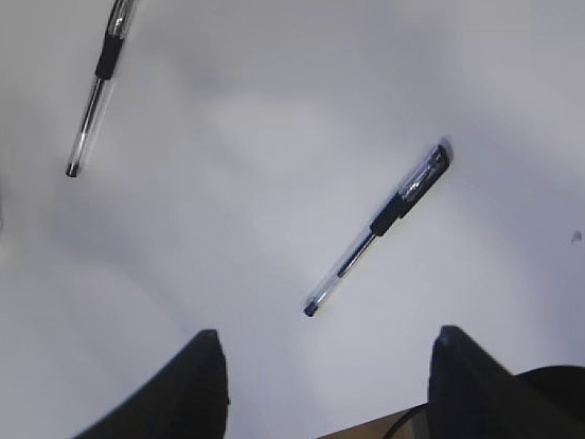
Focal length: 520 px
Q1. Is the pen @ [419, 181] sitting left or right of the fingertips?
[1] right [2] left
A1. [1]

Q2. I'd like the distance from the camera to the pen @ [419, 181].
[1] 183 mm [2] 305 mm [3] 507 mm
A2. [2]

